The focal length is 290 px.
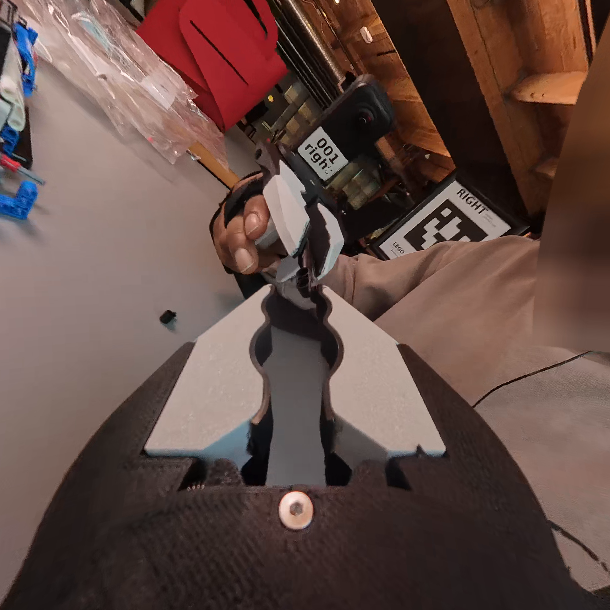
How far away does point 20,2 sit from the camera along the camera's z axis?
0.323 m

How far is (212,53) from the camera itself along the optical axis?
771 mm

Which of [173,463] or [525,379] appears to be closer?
[173,463]

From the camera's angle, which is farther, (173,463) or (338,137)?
(338,137)

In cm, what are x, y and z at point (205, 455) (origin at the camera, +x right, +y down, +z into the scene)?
(-2.2, 3.4, 6.1)

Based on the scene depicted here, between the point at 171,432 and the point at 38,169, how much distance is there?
0.274 m

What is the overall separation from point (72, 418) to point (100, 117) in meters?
0.418

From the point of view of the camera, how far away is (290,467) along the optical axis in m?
0.212

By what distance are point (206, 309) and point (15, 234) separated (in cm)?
13.6

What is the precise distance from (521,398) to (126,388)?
0.958 ft

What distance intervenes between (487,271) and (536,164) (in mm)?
5275

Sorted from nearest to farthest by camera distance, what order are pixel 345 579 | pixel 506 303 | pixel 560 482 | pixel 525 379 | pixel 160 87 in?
pixel 345 579
pixel 560 482
pixel 525 379
pixel 506 303
pixel 160 87

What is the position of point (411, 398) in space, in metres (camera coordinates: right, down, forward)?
(0.028, 0.025, 0.076)

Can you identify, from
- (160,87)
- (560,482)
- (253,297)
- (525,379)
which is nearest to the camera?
(253,297)

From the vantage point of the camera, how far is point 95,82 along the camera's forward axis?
34.8cm

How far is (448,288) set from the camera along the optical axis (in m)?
0.356

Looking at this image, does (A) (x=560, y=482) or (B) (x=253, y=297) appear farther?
(A) (x=560, y=482)

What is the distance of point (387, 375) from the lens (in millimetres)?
83

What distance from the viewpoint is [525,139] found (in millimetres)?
4014

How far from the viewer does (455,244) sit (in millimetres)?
409

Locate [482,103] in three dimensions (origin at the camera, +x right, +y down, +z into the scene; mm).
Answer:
(2189, -2488, 3726)

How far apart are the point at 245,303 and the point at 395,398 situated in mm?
68

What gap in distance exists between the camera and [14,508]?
0.097m
